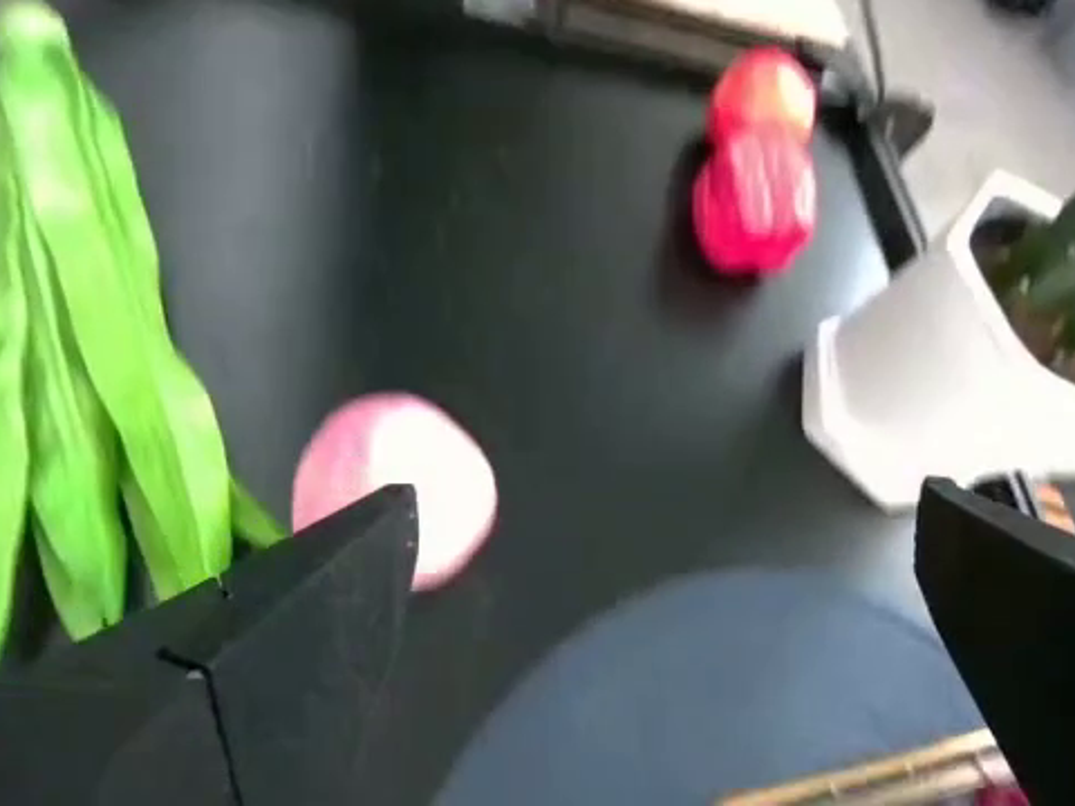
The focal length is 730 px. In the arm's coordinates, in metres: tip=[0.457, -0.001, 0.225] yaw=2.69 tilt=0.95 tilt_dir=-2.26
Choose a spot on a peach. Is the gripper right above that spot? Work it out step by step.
Peach: pixel (449, 480)
Where the gripper would land: (460, 721)
Gap right in the picture ≈ -0.021 m
Gap up in the picture ≈ 0.074 m
Picture right, in the arm's axes = (cos(yaw), sin(yaw)) = (cos(2.69), sin(2.69)) = (-0.900, 0.436)
Picture up, in the arm's axes = (-sin(yaw), cos(yaw)) = (-0.436, -0.900)
Move = gap right * picture right + gap up * picture up = -0.021 * (-0.900, 0.436) + 0.074 * (-0.436, -0.900) = (-0.013, -0.076) m
New position = tip + move = (0.457, -0.001) + (-0.013, -0.076) = (0.444, -0.077) m
Distance to move = sqrt((-0.013)^2 + (-0.076)^2) = 0.077 m
Lined up (within 0.02 m)? 0.077 >= 0.02, so no
